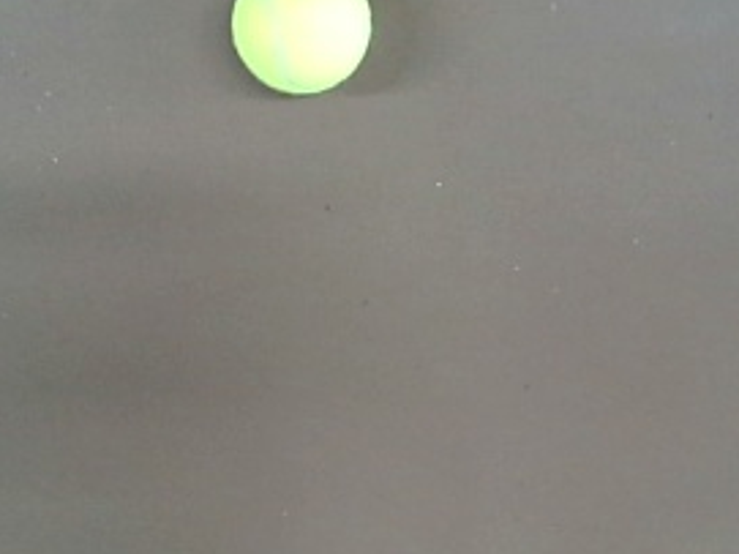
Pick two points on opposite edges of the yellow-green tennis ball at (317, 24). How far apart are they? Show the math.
Actual size ≈ 6.7 cm
Edge pixels: (233, 24), (372, 24)
Size in the image = 372 − 233 = 139 px
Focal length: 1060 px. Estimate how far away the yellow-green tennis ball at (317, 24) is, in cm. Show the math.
Depth = focal length × actual size / size in the image = 1060 × 6.7 / 139 = 51.1 cm
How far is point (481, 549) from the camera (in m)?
0.63
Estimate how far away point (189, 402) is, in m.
0.62
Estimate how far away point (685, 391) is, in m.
0.59
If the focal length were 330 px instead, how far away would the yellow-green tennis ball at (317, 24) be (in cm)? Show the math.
Depth = focal length × actual size / size in the image = 330 × 6.7 / 139 = 15.9 cm
